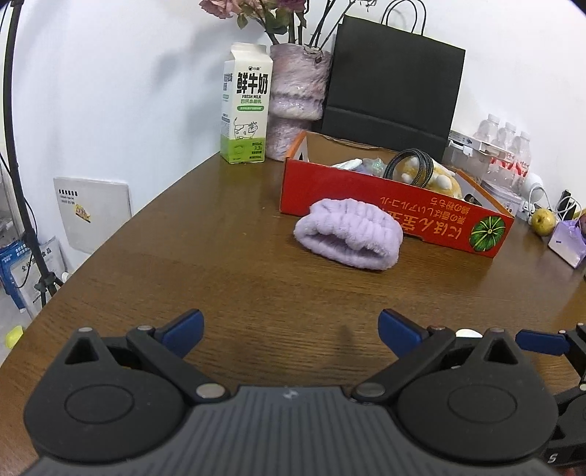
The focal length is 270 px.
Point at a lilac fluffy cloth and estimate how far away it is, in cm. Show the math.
Location: (351, 232)
Opposite edges: (302, 218), (399, 246)
Size in pixels = √((399 - 302)² + (246 - 218)²) = 101 px
Actual size ≈ 9.5 cm
Depth = focal length × actual size / size in pixels = 270 × 9.5 / 101 = 25.4 cm
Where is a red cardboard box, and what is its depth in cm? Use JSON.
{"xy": [438, 219], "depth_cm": 30.5}
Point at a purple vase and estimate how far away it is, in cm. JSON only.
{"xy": [300, 68], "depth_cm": 41.8}
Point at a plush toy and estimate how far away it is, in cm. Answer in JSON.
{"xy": [442, 182], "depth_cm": 32.1}
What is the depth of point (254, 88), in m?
0.421
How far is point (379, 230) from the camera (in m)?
0.235
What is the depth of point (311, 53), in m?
0.399
